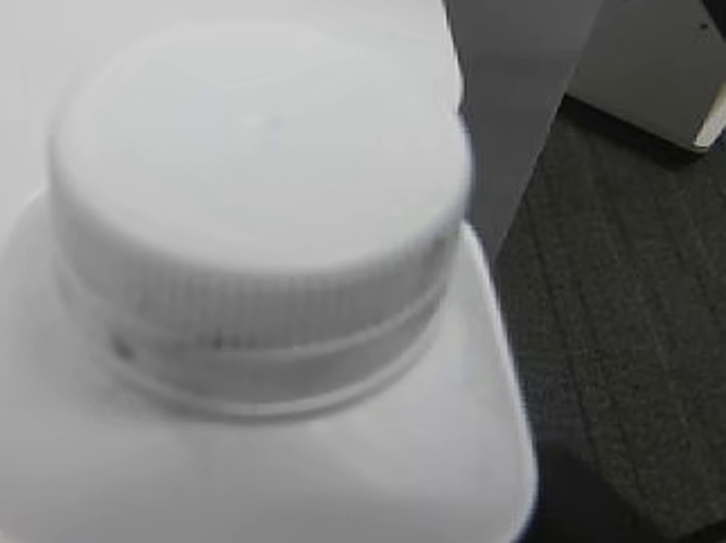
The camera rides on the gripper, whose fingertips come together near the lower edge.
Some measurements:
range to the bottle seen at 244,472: 10.1 centimetres
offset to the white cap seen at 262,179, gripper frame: Right by 0.1 centimetres; up by 4.3 centimetres; back by 0.7 centimetres
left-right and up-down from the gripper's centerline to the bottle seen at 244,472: Left by 0.0 centimetres; up by 1.7 centimetres
